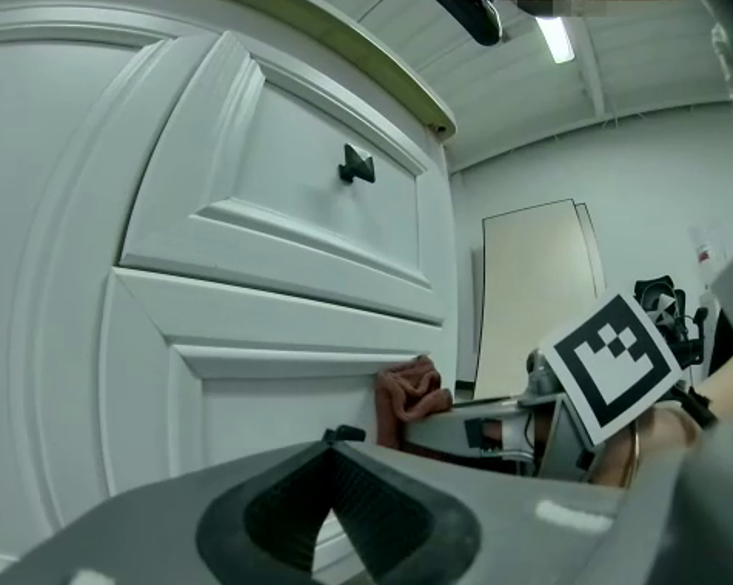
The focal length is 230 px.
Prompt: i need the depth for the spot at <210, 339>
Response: ~9.6 centimeters

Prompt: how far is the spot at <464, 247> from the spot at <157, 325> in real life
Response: ~278.8 centimeters

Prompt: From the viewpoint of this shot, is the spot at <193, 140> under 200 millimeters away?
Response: yep

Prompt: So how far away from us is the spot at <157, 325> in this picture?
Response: ~8.0 centimeters

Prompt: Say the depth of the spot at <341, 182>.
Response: ~19.1 centimeters

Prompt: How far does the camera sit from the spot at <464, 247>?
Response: ~255.3 centimeters

